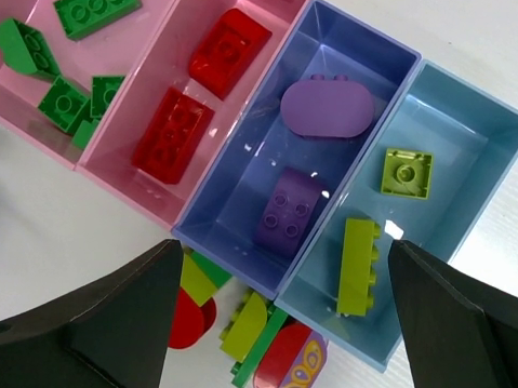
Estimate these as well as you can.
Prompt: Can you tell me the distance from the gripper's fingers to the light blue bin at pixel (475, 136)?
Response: The separation between the fingertips and the light blue bin at pixel (475, 136) measures 21.1 centimeters.

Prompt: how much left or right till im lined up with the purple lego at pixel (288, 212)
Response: Laterally, the purple lego at pixel (288, 212) lies away from the gripper tips by 0.1 centimeters to the right.

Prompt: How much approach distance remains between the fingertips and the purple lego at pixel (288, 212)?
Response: The forward offset of the purple lego at pixel (288, 212) from the gripper's fingertips along the approach axis is 10.2 centimeters.

